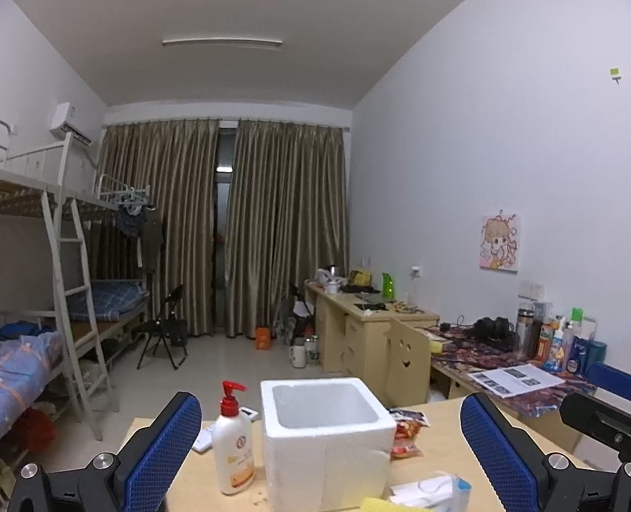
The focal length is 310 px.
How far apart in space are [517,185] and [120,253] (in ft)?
13.077

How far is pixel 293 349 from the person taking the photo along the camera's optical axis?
9.424 ft

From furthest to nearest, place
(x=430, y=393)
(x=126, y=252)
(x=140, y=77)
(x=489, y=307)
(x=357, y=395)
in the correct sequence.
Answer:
(x=126, y=252) → (x=140, y=77) → (x=489, y=307) → (x=430, y=393) → (x=357, y=395)

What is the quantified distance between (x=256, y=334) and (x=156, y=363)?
1168mm

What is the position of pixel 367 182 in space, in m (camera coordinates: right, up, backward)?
(0.572, 0.835, -3.403)

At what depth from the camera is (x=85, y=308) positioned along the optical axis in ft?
7.946

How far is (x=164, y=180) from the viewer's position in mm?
3456

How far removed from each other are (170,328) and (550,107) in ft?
11.524

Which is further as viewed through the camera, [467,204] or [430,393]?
[467,204]

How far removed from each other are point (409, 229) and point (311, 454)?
231.8 centimetres

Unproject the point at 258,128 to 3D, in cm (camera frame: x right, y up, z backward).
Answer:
(-72.9, 165.3, -370.5)

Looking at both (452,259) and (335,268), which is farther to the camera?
(335,268)

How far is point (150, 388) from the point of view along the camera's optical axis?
2.083m

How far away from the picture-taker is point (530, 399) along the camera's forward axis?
2.252 feet

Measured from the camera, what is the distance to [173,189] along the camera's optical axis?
3472mm

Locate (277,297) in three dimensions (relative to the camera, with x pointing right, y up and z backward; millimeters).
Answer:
(-466, -493, -3731)

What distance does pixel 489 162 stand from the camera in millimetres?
1549

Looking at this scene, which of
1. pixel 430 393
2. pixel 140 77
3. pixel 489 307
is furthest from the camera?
pixel 140 77

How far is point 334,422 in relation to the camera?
0.502 meters

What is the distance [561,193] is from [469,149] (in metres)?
0.774

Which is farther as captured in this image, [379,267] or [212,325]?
[212,325]

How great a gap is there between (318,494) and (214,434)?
173 millimetres

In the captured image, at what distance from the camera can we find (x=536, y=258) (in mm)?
1206
